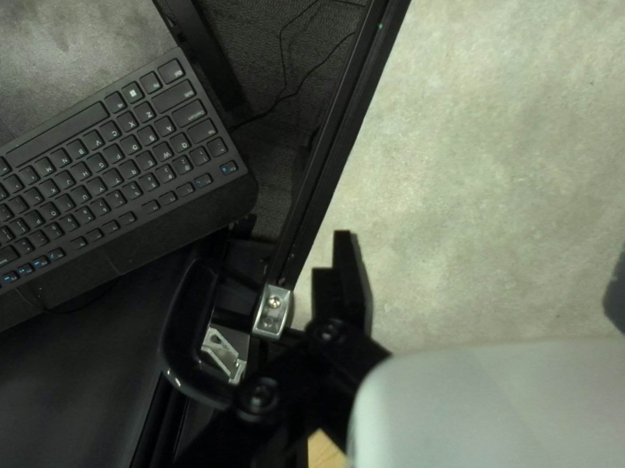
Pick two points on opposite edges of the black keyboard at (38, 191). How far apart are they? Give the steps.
True size ≈ 12.6 cm
Edges: (11, 142), (75, 257)
Size in pixels = √((75 - 11)² + (257 - 142)²) = 132 px
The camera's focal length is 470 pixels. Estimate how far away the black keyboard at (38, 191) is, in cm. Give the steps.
Depth = focal length · true size / size in pixels = 470 · 12.6 / 132 = 44.9 cm
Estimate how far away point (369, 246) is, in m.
0.307
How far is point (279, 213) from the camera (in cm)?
126.9
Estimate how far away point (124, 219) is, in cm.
46.6
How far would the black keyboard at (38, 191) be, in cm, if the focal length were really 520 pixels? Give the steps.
Depth = focal length · true size / size in pixels = 520 · 12.6 / 132 = 49.6 cm
